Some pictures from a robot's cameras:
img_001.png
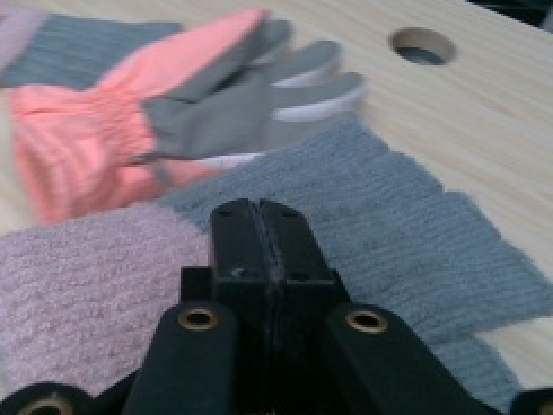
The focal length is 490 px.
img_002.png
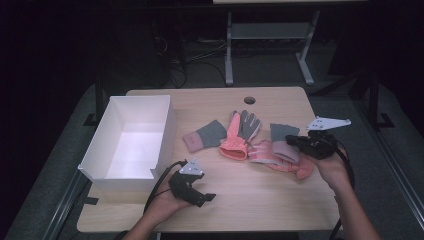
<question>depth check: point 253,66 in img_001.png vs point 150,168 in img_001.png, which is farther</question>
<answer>Probably point 253,66 in img_001.png.</answer>
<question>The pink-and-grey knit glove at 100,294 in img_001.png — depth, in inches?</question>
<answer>Depth: 5.0 inches.</answer>
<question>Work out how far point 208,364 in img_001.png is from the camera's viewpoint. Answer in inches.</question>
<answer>Looks like 2.4 inches.</answer>
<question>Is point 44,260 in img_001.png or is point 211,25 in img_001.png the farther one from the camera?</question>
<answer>The more distant is point 211,25 in img_001.png.</answer>
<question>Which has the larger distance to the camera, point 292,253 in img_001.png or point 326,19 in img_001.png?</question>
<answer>I'd go with point 326,19 in img_001.png.</answer>
